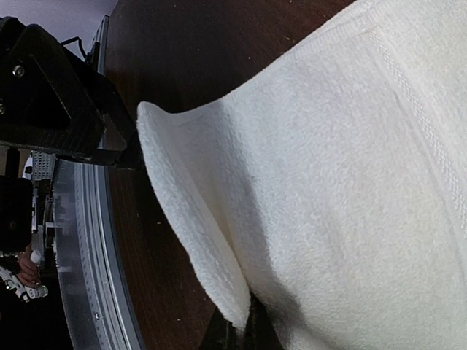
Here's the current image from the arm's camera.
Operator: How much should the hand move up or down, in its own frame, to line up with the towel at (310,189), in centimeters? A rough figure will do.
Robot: Up: 5 cm.
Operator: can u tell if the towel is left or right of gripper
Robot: Right.
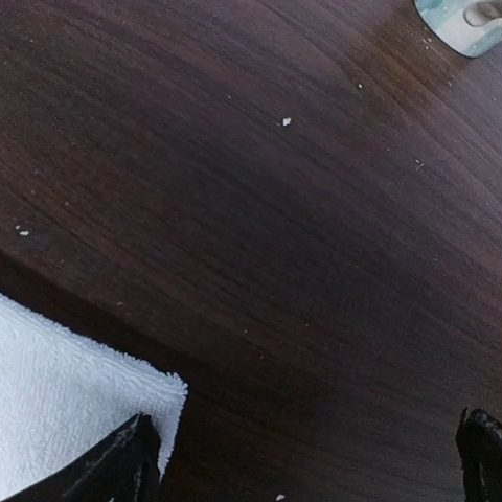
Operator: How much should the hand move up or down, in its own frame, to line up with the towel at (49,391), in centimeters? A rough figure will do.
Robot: Up: 1 cm.
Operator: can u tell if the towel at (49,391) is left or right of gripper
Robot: Left.
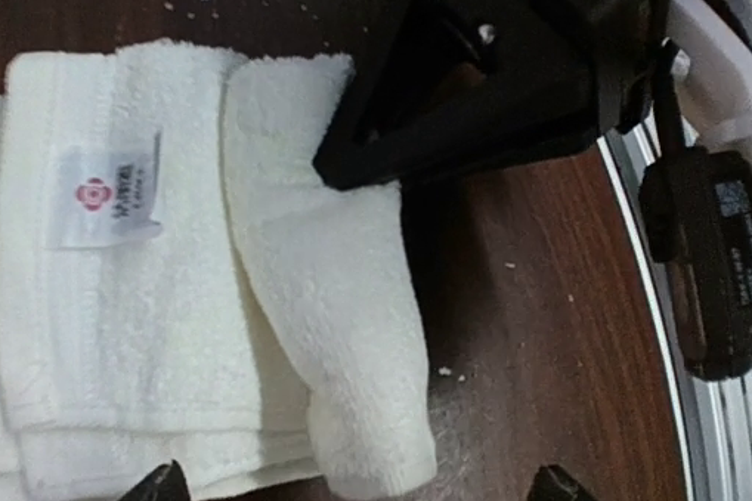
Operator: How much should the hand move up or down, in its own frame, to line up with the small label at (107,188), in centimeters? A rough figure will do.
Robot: Up: 5 cm.
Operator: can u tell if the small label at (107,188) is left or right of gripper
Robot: Left.
